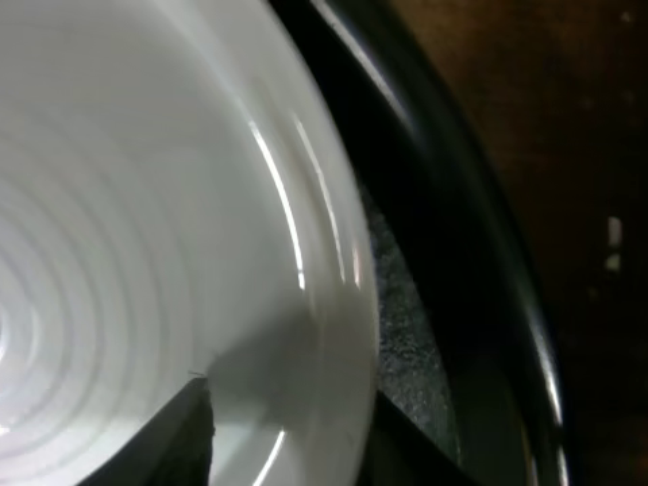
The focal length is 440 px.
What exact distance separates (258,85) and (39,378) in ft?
0.26

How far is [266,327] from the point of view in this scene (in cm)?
9.0

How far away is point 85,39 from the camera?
2.98 inches

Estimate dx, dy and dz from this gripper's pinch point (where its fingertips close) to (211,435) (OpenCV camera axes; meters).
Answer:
(-0.015, 0.008, 0.000)

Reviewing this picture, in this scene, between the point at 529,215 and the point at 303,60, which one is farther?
the point at 529,215

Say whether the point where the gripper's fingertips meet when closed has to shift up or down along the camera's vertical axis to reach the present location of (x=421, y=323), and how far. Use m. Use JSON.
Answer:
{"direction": "up", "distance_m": 0.019}

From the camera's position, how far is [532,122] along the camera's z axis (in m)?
0.09

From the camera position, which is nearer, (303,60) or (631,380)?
(303,60)

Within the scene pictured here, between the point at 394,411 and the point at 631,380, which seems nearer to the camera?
the point at 394,411

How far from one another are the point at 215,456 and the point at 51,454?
0.04 metres

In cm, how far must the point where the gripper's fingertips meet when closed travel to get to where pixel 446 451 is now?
3.8

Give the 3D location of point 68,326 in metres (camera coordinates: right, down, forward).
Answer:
(-0.056, 0.018, 0.090)

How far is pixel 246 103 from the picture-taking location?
3.05 inches

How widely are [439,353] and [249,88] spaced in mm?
62

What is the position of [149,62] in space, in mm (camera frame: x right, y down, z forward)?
(-32, -33, 77)

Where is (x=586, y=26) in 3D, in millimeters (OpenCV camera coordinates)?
(50, -41, 88)

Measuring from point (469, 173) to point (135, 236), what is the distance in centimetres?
6.4

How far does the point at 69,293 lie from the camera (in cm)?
8.9

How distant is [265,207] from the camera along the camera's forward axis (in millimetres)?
84

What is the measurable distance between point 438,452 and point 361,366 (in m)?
0.02

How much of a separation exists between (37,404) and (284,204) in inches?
2.92

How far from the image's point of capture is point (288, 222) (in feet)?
0.27

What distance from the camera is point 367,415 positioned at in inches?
3.11

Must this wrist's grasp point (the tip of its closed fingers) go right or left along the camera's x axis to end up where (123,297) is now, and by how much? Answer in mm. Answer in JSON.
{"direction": "left", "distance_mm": 33}

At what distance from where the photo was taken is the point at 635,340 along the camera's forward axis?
0.10 m
